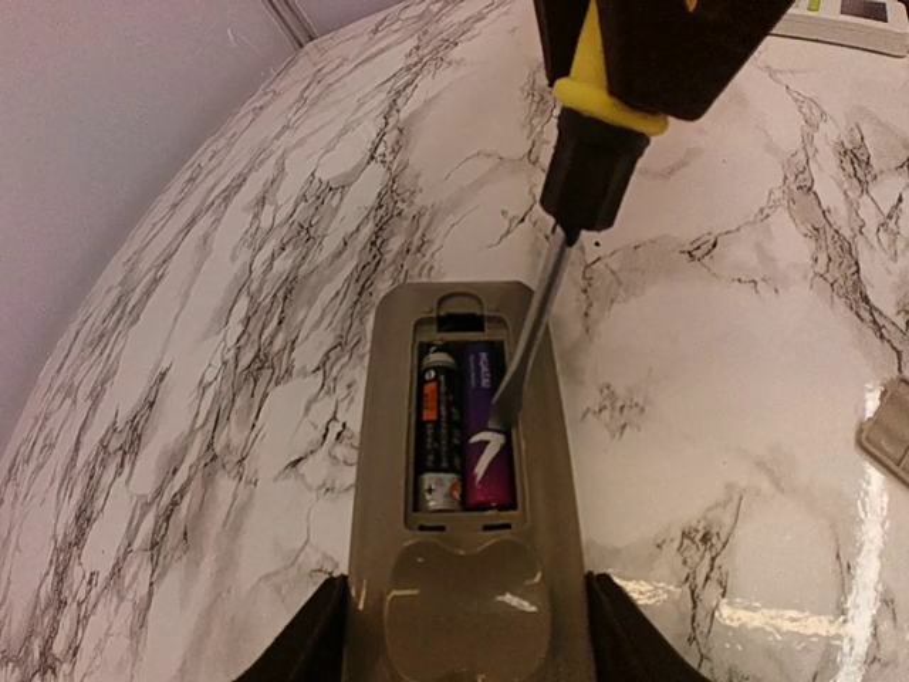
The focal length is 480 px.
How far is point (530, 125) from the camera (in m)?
0.21
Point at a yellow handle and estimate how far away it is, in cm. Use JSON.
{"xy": [583, 91], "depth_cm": 6.2}
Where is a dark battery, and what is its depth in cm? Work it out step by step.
Pixel: (441, 458)
Edge pixels: (416, 429), (462, 429)
Size in pixels = 462 - 416 = 46 px
True size ~ 1.0 cm
Depth = focal length * true size / size in pixels = 480 * 1.0 / 46 = 10.4 cm
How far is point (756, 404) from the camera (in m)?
0.10
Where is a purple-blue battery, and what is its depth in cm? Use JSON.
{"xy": [487, 453], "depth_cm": 10.0}
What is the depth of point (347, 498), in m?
0.14
